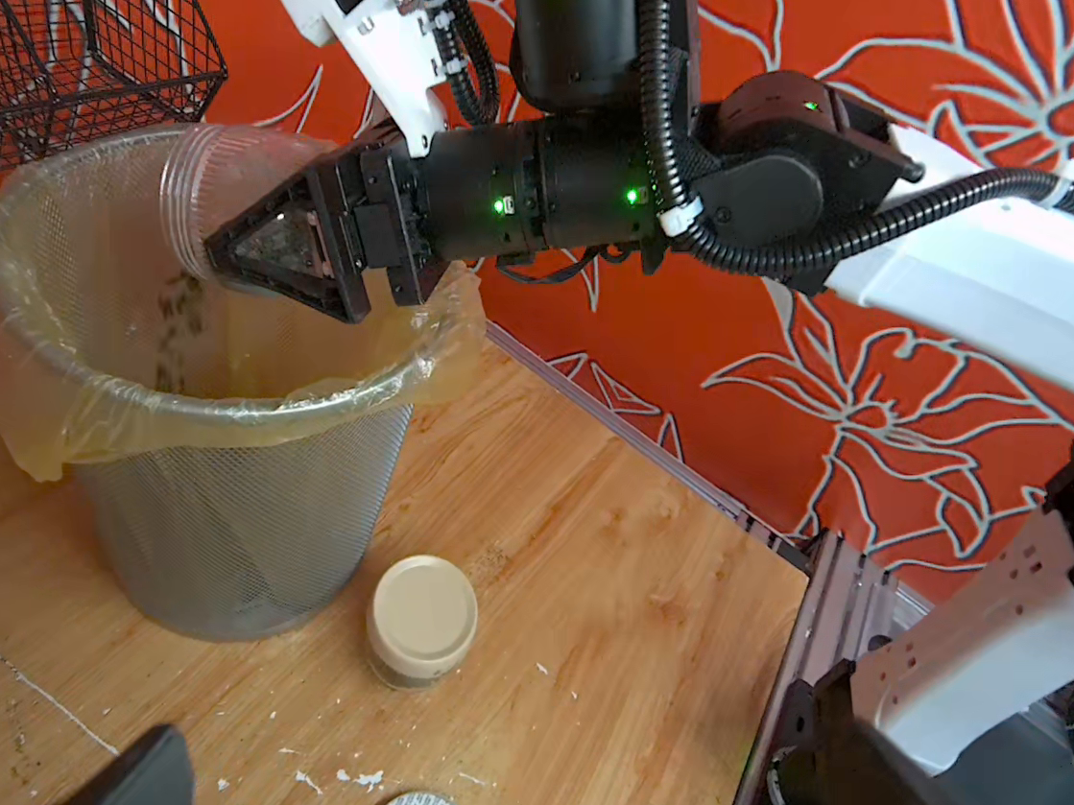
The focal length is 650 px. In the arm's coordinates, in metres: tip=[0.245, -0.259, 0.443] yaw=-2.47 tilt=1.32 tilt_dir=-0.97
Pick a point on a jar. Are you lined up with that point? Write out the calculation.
Jar: at (217, 166)
Spot straight below the gripper: below the image
Gap right in the image ~ -0.165 m
Gap up in the image ~ 0.395 m
Image right, in the arm's axes = (cos(yaw), sin(yaw)) = (cos(-2.47), sin(-2.47)) = (-0.783, -0.622)
Image up, in the arm's axes = (-sin(yaw), cos(yaw)) = (0.622, -0.783)
Move = gap right * image right + gap up * image up = -0.165 * (-0.783, -0.622) + 0.395 * (0.622, -0.783) = (0.375, -0.207) m
New position = tip + move = (0.245, -0.259) + (0.375, -0.207) = (0.620, -0.466) m
Length of the move = sqrt(0.375**2 + (-0.207)**2) = 0.428 m
Lined up (within 0.02 m)? 0.428 >= 0.02, so no
